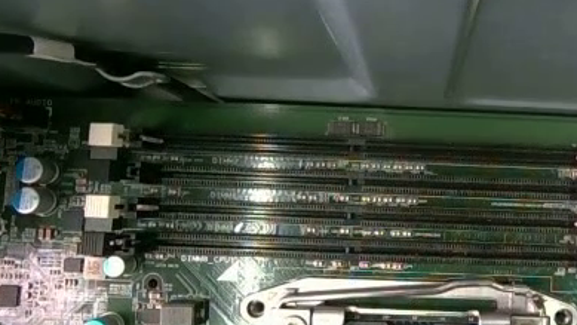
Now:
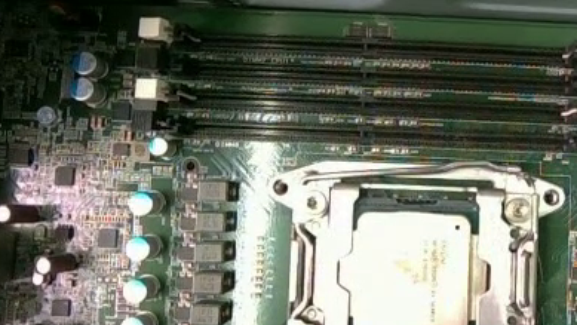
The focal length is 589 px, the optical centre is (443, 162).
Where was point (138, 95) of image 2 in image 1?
[89, 214]
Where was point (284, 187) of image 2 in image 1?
[259, 308]
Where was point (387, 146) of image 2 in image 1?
[377, 260]
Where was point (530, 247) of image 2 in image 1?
out of view
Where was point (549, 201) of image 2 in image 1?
[561, 321]
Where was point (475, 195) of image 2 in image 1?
[477, 319]
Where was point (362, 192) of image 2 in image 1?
[348, 315]
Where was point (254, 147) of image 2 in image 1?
[225, 262]
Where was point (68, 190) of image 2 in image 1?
[13, 312]
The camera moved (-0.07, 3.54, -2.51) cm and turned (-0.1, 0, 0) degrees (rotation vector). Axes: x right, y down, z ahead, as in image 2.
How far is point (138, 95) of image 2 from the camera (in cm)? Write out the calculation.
Match in image 1: (89, 214)
Lens distortion: small
Corrected for the turn = (89, 214) rotated by (0.1, 0, 0) degrees = (89, 213)
Disparity in y = 213 − 95 = 118 px
Pixels from centre = 213 − 162 = 51 px
Depth = (focal length × move down − pixels from centre × move ahead) ÷ disparity = (589 × 3.54 − 51 × (-2.51)) ÷ 118 = (2085.06 − (-128.01)) ÷ 118 = 2213.07 ÷ 118 = 18.8 cm
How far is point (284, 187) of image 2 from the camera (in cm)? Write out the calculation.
Match in image 1: (259, 308)
Lens distortion: small
Corrected for the turn = (259, 308) rotated by (0.1, 0, 0) degrees = (259, 307)
Disparity in y = 307 − 187 = 120 px
Pixels from centre = 307 − 162 = 145 px
Depth = (focal length × move down − pixels from centre × move ahead) ÷ disparity = (589 × 3.54 − 145 × (-2.51)) ÷ 120 = (2085.06 − (-363.95)) ÷ 120 = 2449.01 ÷ 120 = 20.4 cm
